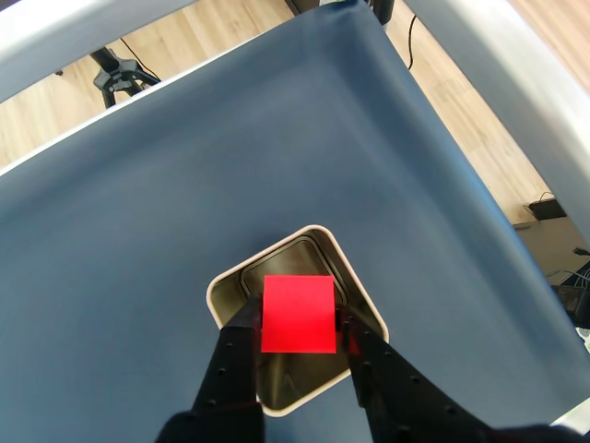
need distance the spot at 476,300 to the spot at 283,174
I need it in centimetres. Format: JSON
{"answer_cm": 18.8}
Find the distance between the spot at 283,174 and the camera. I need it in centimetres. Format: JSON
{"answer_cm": 18.7}
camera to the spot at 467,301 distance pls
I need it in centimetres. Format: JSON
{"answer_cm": 18.5}
